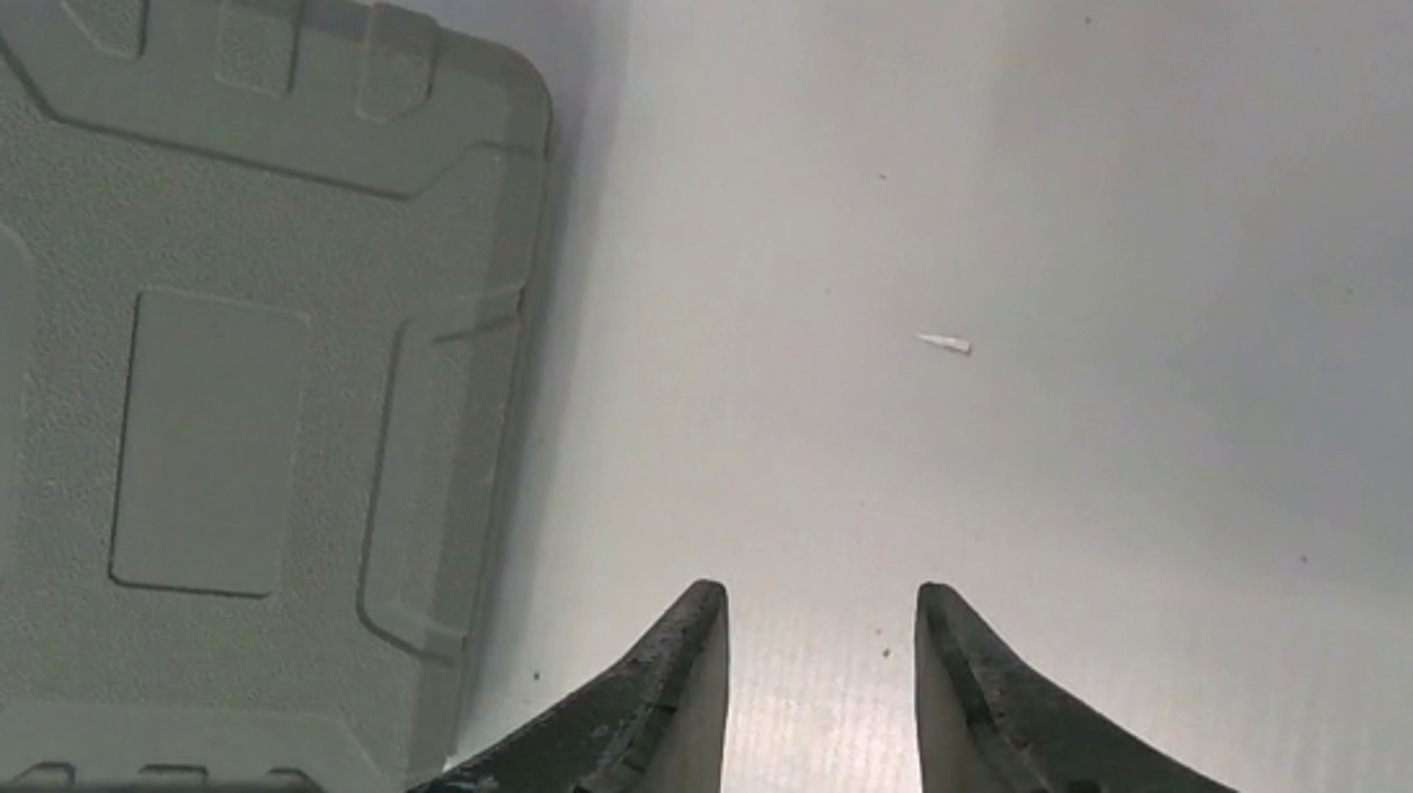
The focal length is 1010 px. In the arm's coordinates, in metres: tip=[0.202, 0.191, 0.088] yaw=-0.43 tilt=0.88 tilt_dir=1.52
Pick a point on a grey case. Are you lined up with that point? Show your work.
Grey case: pixel (269, 187)
Going straight down, the gripper lands at: (969, 527)
Gap right in the image: about -0.140 m
Gap up in the image: about 0.075 m
Image right, in the arm's axes = (cos(yaw), sin(yaw)) = (cos(-0.43), sin(-0.43)) = (0.909, -0.417)
Image up, in the arm's axes = (-sin(yaw), cos(yaw)) = (0.417, 0.909)
Move = gap right * image right + gap up * image up = -0.140 * (0.909, -0.417) + 0.075 * (0.417, 0.909) = (-0.096, 0.127) m
New position = tip + move = (0.202, 0.191) + (-0.096, 0.127) = (0.106, 0.318) m
Length of the move = sqrt((-0.096)^2 + 0.127^2) = 0.159 m
Lined up (within 0.02 m)? 0.159 >= 0.02, so no
